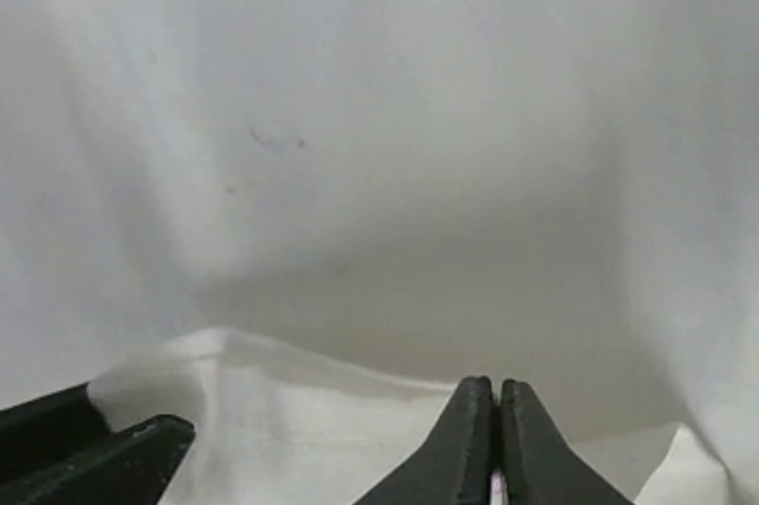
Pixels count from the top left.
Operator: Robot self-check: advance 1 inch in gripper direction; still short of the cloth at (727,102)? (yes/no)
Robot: Yes.
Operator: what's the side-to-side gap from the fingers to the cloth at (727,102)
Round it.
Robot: Right 2 inches.
